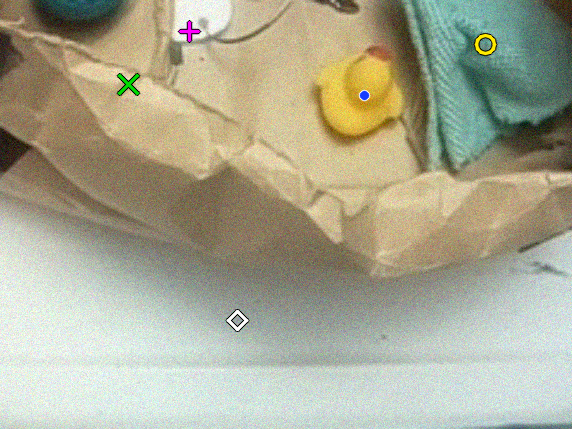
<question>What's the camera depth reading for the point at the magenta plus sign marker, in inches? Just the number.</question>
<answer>12.0</answer>
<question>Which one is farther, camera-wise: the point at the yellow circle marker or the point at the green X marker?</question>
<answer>point at the yellow circle marker</answer>
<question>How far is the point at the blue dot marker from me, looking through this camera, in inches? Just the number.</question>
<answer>11.6</answer>
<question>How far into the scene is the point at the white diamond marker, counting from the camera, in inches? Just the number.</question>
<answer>11.4</answer>
